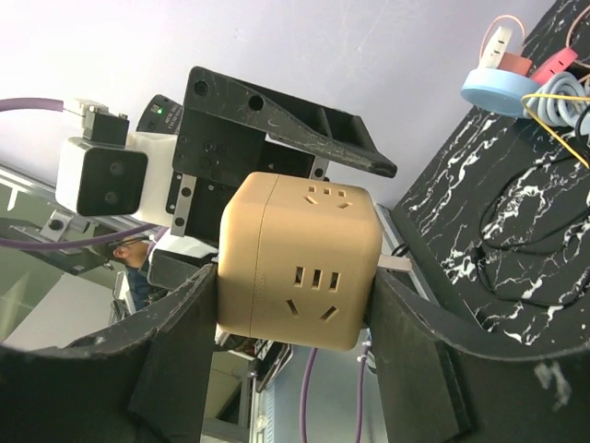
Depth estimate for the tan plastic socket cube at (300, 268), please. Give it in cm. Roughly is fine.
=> 13 centimetres
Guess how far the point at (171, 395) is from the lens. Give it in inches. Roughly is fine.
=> 4 inches
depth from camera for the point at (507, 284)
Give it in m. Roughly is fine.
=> 0.41 metres
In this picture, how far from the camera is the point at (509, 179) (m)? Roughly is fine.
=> 0.48 metres
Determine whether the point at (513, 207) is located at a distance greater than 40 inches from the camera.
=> no
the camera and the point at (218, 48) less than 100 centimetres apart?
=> yes
